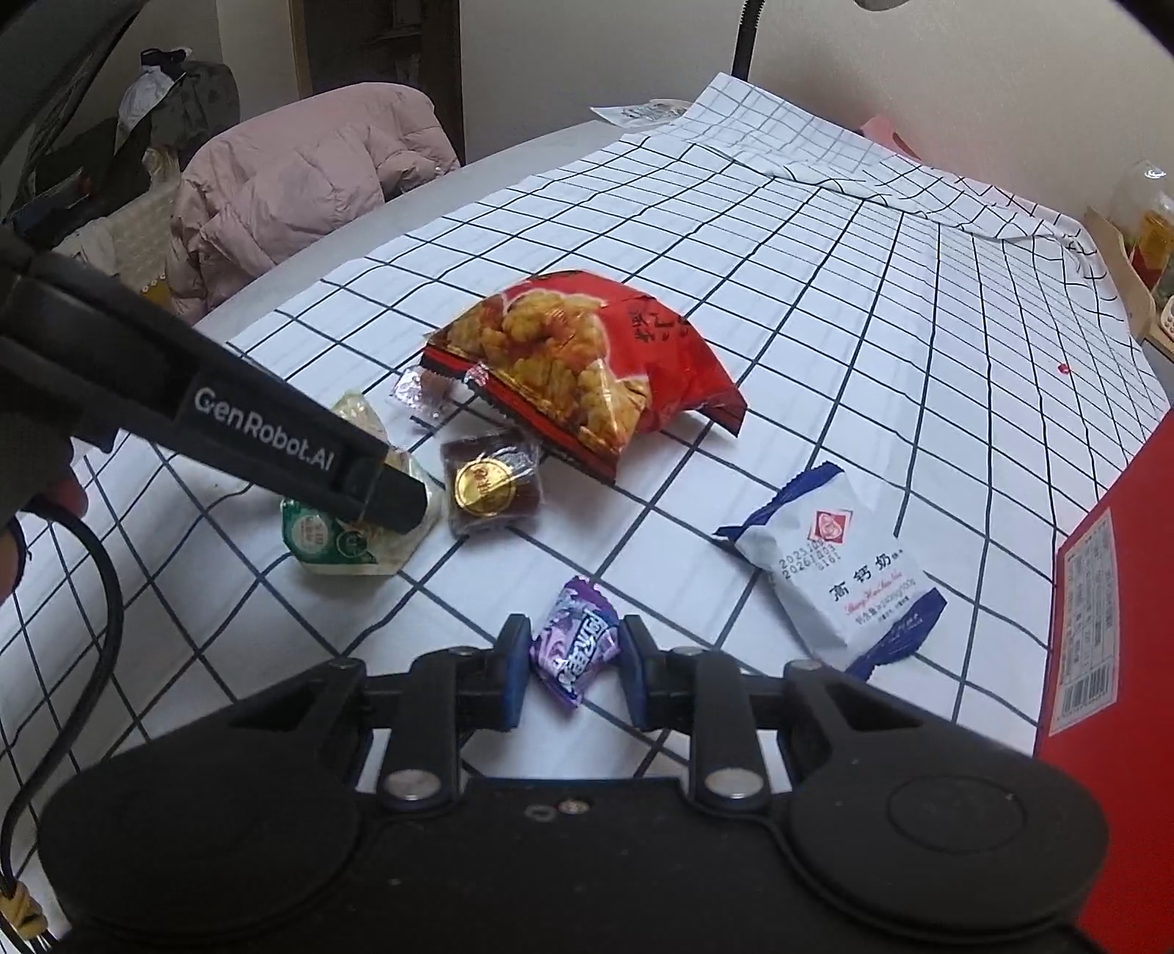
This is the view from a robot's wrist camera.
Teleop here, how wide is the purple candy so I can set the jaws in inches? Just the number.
0.8

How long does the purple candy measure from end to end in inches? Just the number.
1.1

